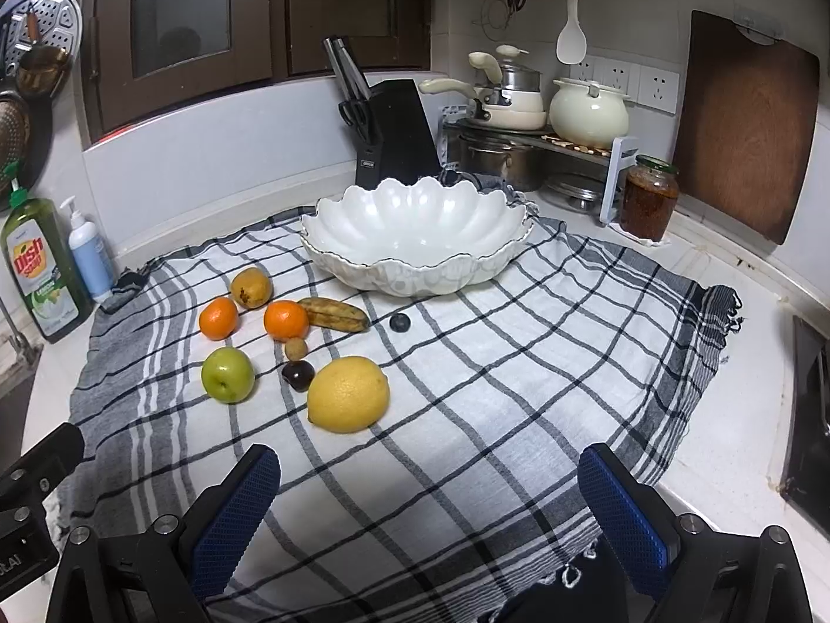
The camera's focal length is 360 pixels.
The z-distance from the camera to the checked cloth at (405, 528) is 21.5 cm.
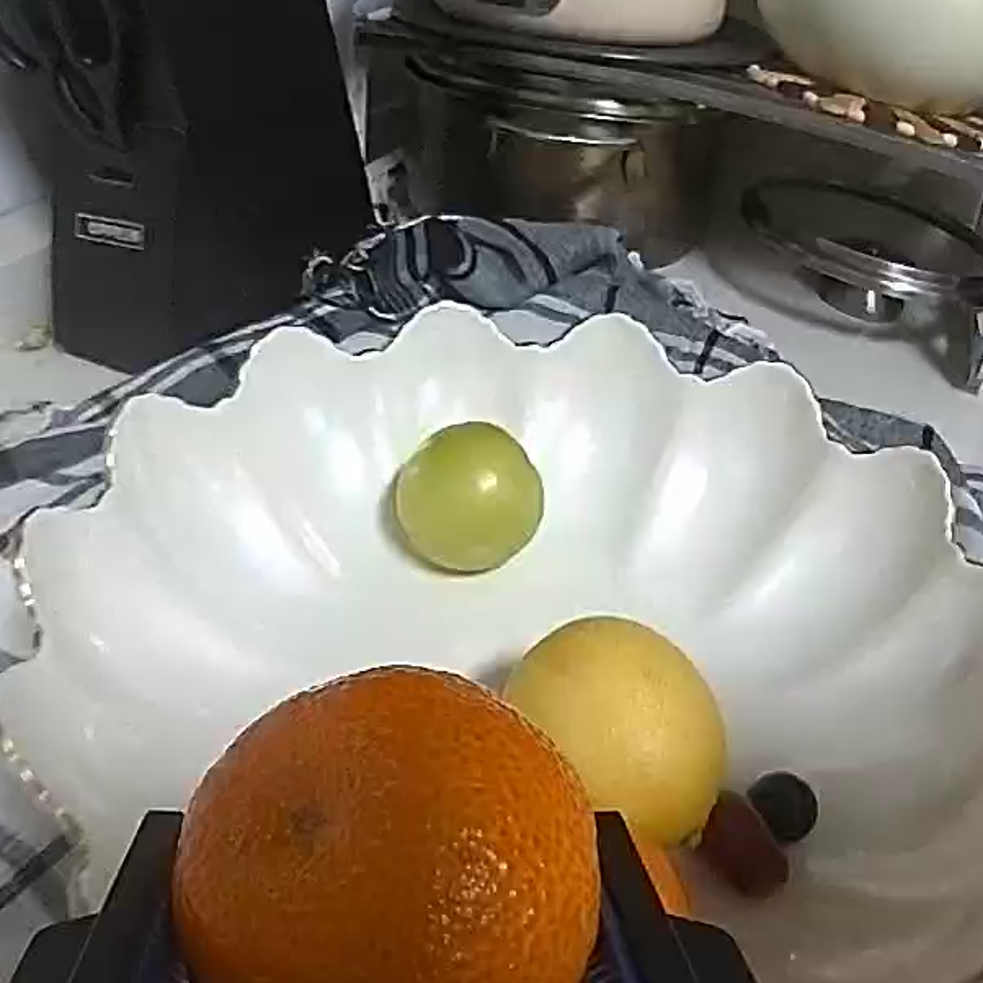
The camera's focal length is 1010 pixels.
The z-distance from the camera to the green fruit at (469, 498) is 31.8 cm.
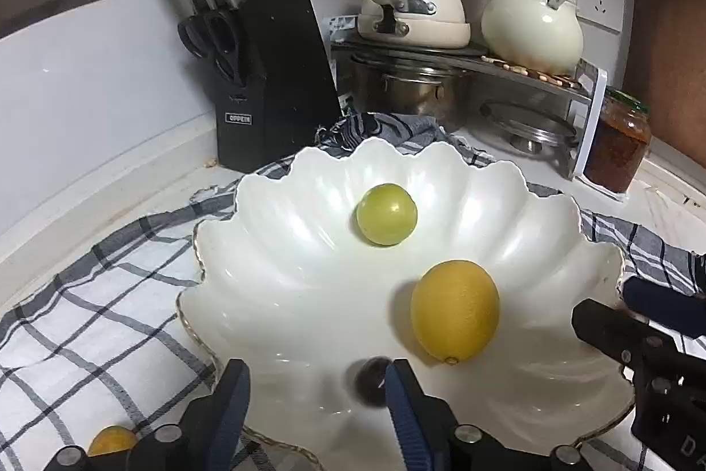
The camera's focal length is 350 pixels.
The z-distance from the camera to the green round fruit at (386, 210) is 25.9 cm.
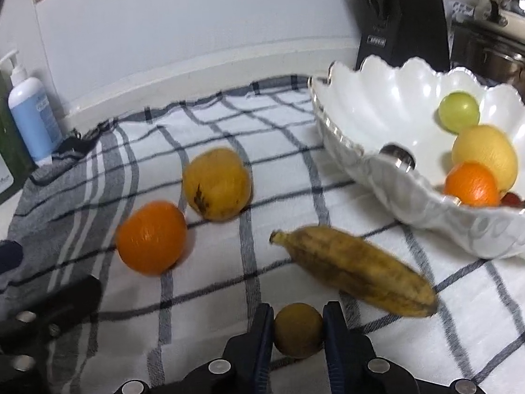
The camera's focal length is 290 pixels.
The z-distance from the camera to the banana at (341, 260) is 14.7 cm.
